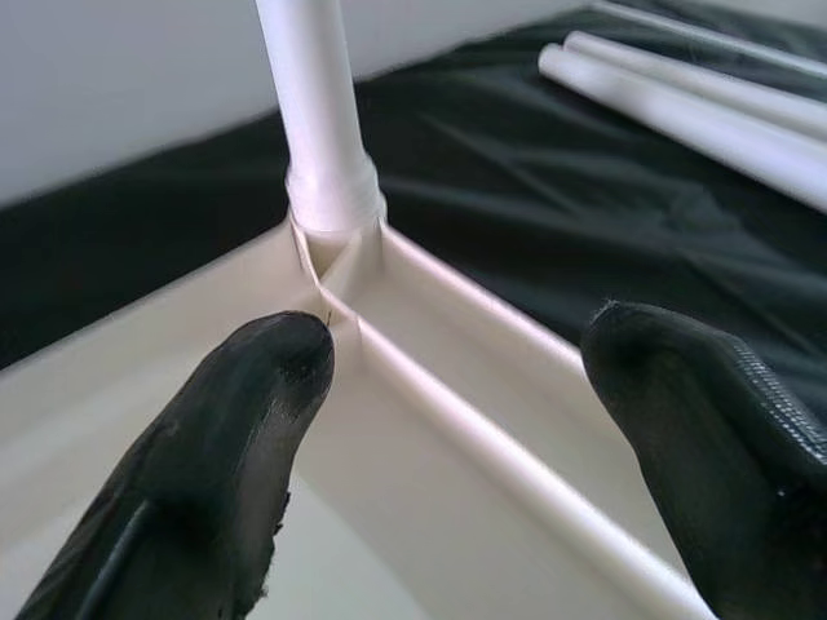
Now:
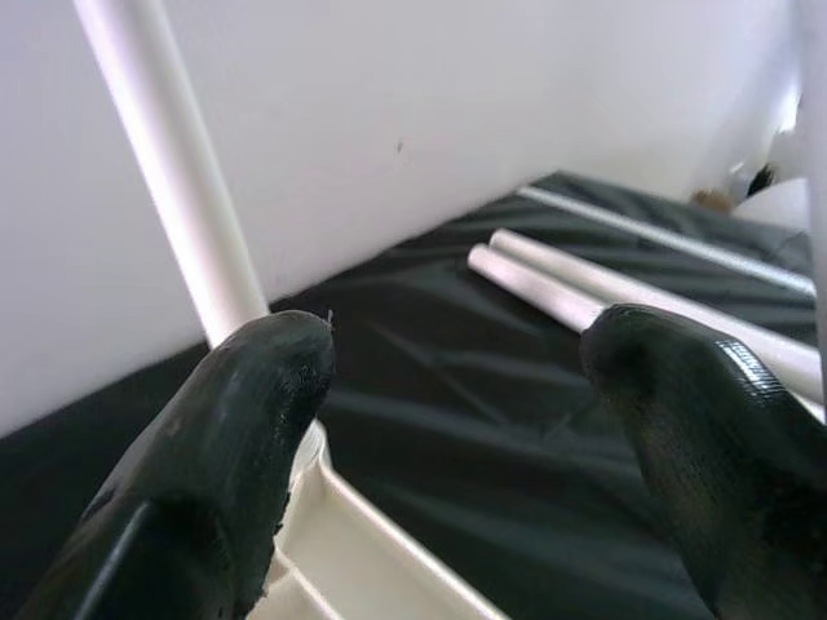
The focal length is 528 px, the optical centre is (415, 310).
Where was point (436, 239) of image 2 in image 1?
[501, 42]
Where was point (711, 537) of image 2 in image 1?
on the gripper
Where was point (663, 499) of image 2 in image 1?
on the gripper
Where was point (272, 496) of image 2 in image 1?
on the gripper
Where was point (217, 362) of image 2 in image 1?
on the gripper
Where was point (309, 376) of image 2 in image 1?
on the gripper
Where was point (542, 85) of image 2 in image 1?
out of view
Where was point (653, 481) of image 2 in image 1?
on the gripper
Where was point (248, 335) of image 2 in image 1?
on the gripper
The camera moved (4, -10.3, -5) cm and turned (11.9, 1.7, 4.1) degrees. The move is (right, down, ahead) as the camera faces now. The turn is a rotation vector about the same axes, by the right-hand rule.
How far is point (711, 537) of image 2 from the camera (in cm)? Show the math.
Match in image 1: it moves with the camera, so can't triangulate
Estimated depth ≈ 6.8 cm
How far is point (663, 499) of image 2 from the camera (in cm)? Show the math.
Match in image 1: it moves with the camera, so can't triangulate
Estimated depth ≈ 7.9 cm
